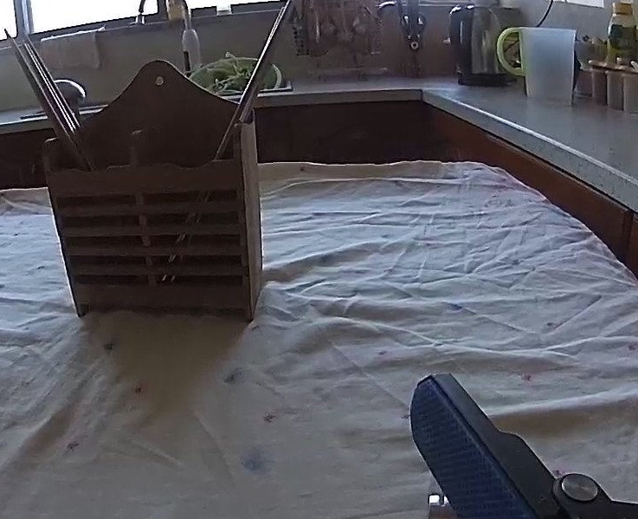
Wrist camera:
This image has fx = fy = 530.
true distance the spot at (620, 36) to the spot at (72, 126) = 125.1 cm.
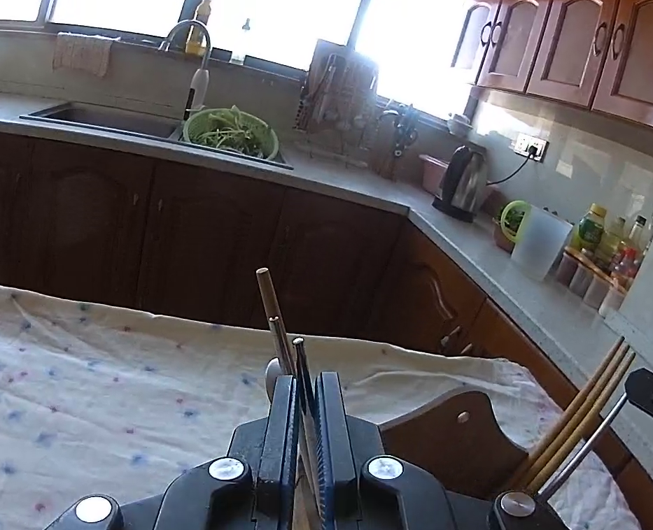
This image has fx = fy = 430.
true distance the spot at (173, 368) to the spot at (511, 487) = 31.6 cm.
